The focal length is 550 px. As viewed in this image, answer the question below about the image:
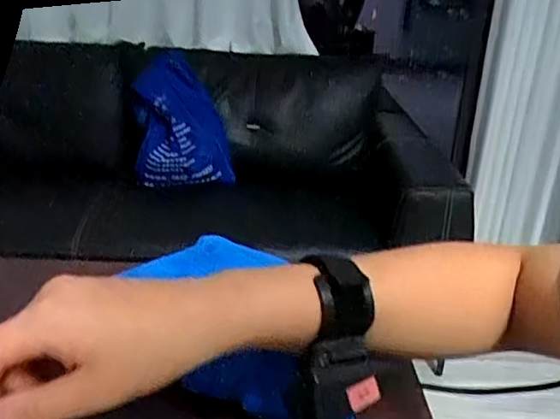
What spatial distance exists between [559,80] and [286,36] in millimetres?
1107

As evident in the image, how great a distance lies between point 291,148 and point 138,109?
0.532 metres

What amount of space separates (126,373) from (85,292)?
0.044 meters

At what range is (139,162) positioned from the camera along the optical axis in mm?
1655

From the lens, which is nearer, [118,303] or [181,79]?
[118,303]

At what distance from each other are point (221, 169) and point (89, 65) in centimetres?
48.0

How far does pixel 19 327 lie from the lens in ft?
0.848

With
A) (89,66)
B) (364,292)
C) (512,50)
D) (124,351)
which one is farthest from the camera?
(512,50)

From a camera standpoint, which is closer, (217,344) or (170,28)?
(217,344)

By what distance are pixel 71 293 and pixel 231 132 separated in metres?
1.587

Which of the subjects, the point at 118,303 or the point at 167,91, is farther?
the point at 167,91

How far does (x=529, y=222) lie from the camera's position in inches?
101.90

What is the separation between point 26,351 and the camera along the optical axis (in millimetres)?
259

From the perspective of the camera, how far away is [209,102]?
1.627 metres

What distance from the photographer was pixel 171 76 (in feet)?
5.253

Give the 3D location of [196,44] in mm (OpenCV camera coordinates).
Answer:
(-288, -572, 1888)

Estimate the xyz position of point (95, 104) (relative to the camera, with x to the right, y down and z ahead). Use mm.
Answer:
(-544, -309, 1612)

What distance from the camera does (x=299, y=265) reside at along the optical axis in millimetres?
326

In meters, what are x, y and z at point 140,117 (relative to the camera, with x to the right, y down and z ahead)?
(-0.413, -0.271, 1.613)

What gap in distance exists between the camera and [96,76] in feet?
5.199

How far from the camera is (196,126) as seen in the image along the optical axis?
1608 millimetres

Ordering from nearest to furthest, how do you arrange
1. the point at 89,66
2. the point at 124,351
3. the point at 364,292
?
the point at 124,351, the point at 364,292, the point at 89,66

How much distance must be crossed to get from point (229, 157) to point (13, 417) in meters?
1.431
